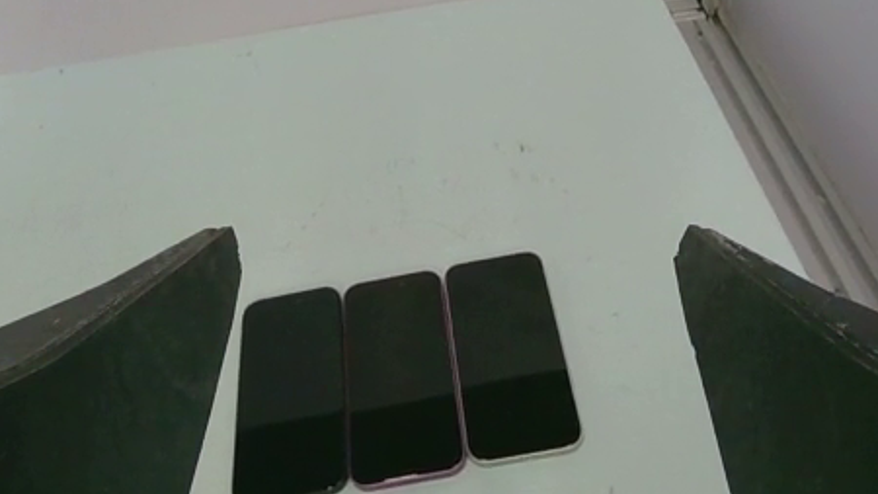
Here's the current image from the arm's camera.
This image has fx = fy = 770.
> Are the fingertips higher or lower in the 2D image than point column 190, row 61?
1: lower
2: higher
1: lower
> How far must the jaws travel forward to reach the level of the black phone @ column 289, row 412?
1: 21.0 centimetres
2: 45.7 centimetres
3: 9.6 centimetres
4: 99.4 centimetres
3: 9.6 centimetres
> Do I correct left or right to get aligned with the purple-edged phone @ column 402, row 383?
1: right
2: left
2: left
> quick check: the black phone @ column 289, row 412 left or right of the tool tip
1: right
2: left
2: left
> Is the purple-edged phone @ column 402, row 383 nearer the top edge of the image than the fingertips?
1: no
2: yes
1: no
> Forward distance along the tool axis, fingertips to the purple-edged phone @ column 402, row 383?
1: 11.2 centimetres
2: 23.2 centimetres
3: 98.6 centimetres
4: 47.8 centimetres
1: 11.2 centimetres
